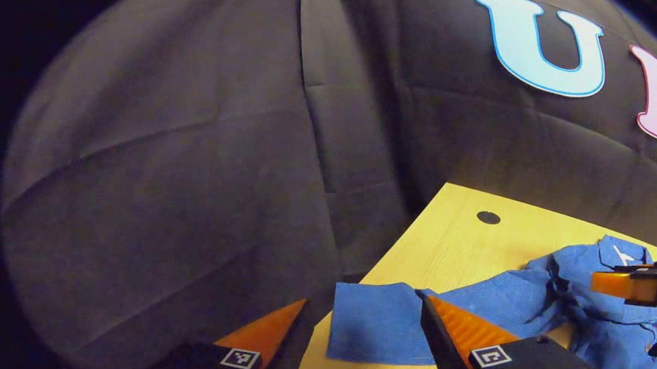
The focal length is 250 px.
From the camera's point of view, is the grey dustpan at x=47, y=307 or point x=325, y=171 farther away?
Not visible
Give the pixel coordinates of the table.
x=455, y=242
